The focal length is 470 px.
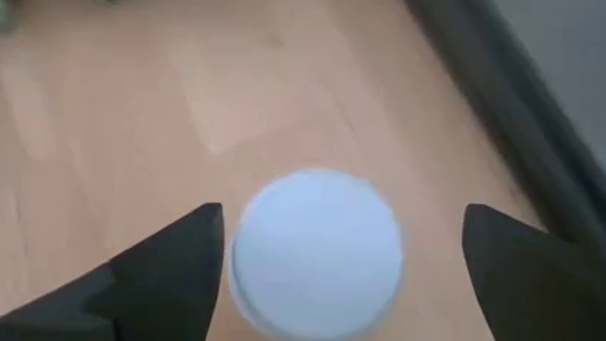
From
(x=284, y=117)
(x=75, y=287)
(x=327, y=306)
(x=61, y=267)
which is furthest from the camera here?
(x=284, y=117)

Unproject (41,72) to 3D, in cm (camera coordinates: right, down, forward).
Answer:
(-9.9, -3.7, 17.7)

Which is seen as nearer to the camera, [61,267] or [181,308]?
[181,308]

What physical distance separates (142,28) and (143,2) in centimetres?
1.2

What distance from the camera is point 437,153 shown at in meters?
0.180

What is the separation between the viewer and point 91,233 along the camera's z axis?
16.2 centimetres

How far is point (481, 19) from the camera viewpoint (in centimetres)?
17.8

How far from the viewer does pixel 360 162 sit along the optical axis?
0.176m

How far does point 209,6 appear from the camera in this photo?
190 millimetres

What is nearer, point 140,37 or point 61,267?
point 61,267

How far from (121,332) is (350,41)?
15.5 centimetres

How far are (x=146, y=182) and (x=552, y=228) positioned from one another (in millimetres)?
148

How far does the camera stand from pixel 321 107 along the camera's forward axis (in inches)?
7.15

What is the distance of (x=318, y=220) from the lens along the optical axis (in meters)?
0.099

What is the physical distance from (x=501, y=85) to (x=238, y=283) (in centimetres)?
12.6

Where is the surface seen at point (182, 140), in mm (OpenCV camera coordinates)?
(-44, -11, 174)

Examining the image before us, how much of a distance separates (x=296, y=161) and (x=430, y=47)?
2.91 inches

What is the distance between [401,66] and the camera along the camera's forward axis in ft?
0.620

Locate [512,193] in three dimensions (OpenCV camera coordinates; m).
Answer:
(0.078, 0.008, 0.178)

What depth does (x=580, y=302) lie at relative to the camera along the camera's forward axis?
0.070m

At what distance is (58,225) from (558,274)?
152 mm

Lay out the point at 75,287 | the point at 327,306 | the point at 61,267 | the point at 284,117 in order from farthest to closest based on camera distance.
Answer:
1. the point at 284,117
2. the point at 61,267
3. the point at 327,306
4. the point at 75,287

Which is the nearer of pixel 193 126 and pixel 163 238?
pixel 163 238
